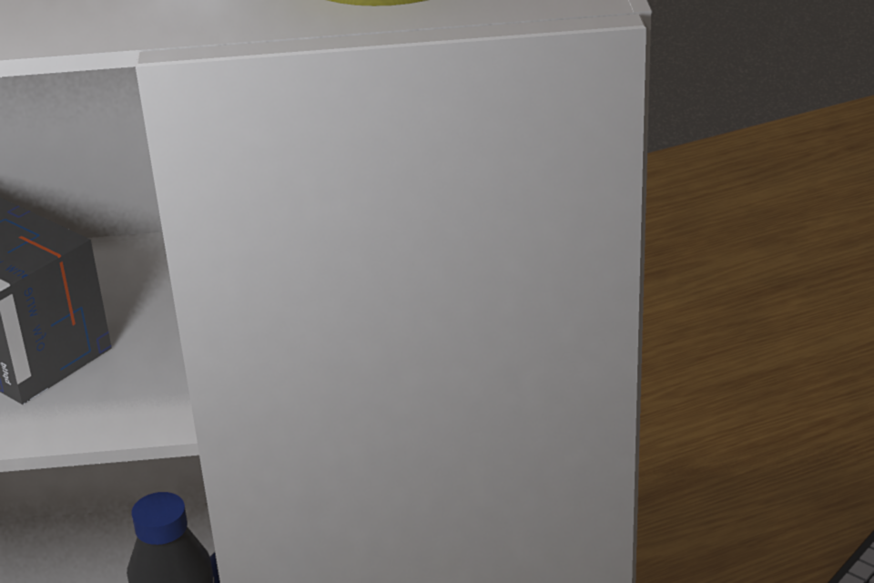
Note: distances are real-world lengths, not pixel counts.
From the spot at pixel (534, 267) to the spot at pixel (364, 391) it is 109 mm.
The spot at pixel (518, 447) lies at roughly 852 mm from the camera.
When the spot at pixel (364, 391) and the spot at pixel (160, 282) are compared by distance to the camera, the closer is the spot at pixel (364, 391).
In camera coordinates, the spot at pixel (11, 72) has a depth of 730 mm.
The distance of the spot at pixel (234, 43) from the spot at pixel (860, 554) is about 863 mm.
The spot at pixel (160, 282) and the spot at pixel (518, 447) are 258 mm apart.
